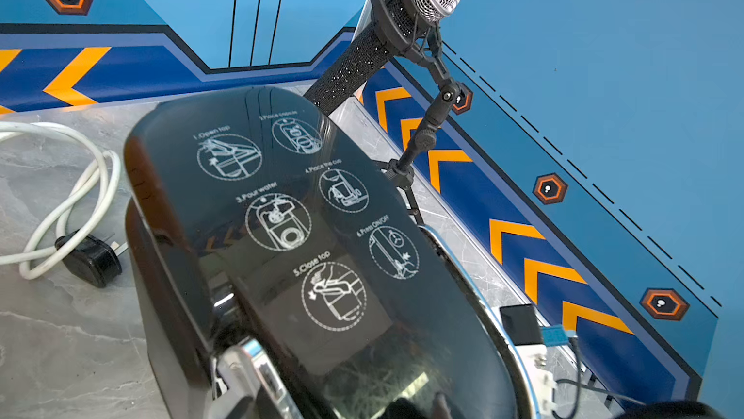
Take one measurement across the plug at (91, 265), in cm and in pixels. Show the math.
True size ≈ 3.8 cm
Edges: (87, 282), (99, 239)
Size in pixels = √((99 − 87)² + (282 − 239)²) = 45 px
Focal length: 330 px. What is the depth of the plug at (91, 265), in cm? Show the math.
Depth = focal length × true size ÷ size in pixels = 330 × 3.8 ÷ 45 = 27.9 cm
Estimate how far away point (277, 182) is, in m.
0.127
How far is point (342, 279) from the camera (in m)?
0.109
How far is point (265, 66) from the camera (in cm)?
55.9
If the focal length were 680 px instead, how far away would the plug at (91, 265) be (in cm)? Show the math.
Depth = focal length × true size ÷ size in pixels = 680 × 3.8 ÷ 45 = 57.4 cm
